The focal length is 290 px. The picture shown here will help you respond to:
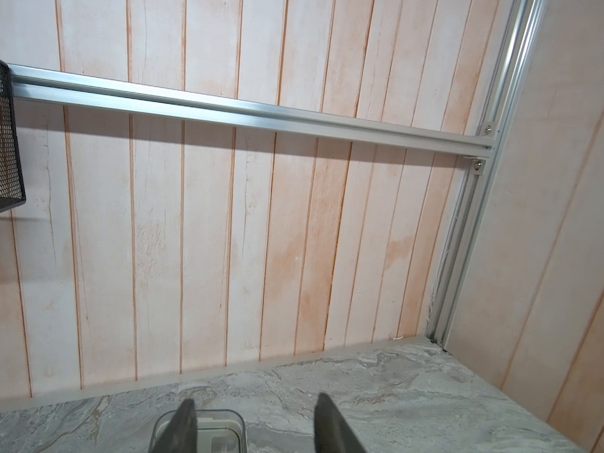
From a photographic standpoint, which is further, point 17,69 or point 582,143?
point 582,143

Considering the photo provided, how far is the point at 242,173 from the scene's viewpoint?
16.98 inches

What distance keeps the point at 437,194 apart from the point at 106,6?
0.593 meters

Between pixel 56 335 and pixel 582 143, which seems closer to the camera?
pixel 56 335

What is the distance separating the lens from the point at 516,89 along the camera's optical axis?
59.2 cm

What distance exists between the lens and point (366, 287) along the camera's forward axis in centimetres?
58.2

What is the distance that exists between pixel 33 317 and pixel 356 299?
1.703ft

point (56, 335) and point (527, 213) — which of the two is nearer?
point (56, 335)

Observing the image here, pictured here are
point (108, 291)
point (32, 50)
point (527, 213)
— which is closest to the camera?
point (32, 50)

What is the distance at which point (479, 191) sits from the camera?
0.620 metres

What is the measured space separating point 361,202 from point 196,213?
28.7 cm

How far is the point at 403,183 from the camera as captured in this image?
0.572m

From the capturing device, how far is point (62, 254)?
34.0cm

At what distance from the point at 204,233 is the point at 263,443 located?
0.269m

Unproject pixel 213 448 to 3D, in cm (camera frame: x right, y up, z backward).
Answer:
(-7.0, -16.3, -21.4)

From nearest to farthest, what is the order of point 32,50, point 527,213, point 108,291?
point 32,50, point 108,291, point 527,213

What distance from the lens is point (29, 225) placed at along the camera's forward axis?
0.318 meters

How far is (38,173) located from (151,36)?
20.9 cm

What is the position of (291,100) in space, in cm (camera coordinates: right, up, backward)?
(-1.9, 17.2, -44.3)

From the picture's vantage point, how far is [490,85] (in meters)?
0.610

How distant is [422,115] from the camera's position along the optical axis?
55.7 centimetres

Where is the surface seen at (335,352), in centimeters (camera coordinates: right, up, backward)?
(5.8, -21.8, -54.7)

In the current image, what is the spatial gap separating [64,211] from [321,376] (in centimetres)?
43.8
